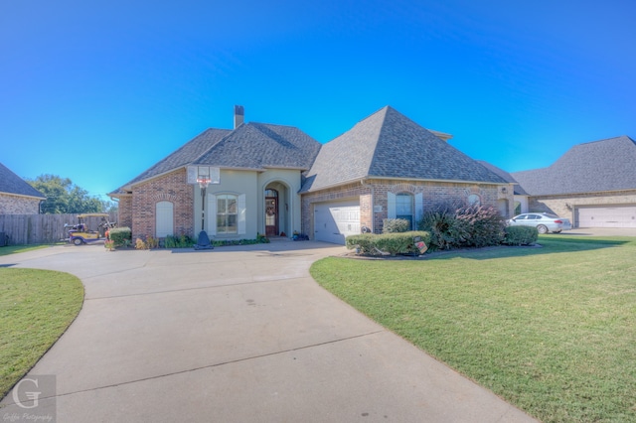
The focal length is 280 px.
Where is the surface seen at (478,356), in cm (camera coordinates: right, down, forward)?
(182, 165, 322)

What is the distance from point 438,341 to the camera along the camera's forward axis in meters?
3.62

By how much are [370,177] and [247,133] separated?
1062 cm

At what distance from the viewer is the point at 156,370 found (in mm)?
3139

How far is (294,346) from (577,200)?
100 feet

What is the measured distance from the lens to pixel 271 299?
5.58 m

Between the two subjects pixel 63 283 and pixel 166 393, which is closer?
pixel 166 393

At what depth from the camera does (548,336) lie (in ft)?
12.1

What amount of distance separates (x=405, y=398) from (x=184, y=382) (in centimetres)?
221

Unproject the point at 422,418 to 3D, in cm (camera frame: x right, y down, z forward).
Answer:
(88, 174, 239)

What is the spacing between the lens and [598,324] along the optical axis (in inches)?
159

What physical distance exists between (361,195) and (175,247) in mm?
9314

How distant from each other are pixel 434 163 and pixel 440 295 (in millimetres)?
9823

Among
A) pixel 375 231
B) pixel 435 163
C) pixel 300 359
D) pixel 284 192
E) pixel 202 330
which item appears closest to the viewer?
pixel 300 359

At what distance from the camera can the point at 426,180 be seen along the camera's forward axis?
1259cm

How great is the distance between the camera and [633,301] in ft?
16.5

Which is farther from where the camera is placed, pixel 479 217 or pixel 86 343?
pixel 479 217

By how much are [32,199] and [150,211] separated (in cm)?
1719

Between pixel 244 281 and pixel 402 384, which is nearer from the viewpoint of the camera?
pixel 402 384

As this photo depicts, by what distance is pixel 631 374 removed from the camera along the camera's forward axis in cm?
282

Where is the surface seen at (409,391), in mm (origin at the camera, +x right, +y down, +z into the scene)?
(886, 1739, 2734)

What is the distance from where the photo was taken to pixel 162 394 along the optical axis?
2734 millimetres

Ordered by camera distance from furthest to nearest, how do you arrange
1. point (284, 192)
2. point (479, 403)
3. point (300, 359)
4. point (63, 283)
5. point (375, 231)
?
point (284, 192) → point (375, 231) → point (63, 283) → point (300, 359) → point (479, 403)
